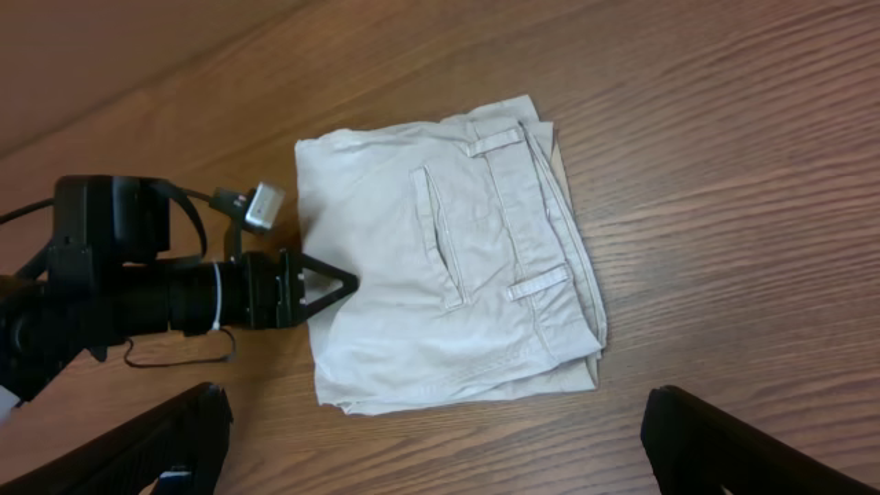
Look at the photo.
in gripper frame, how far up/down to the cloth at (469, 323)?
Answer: Down 152 millimeters.
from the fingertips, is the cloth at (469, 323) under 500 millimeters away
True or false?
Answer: True.
